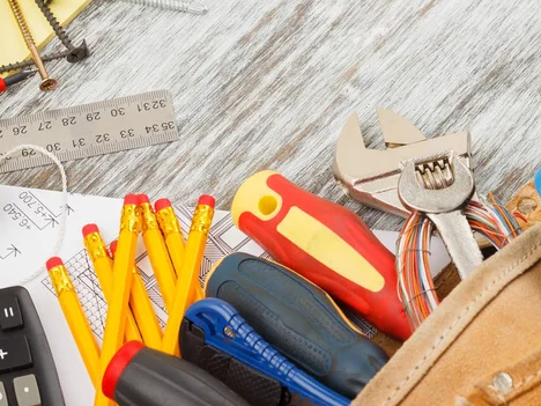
The width of the screwdriver with blue handle located at (298,322) is 2.6 cm.
To grasp the adjustable wrench located at (387,162), the gripper must open about 5.5 cm.
The physical width of the yellow pencil located at (189,270) comes out to 0.6 cm.
The screwdriver with red handle located at (323,248) has a width of 3.0 cm.
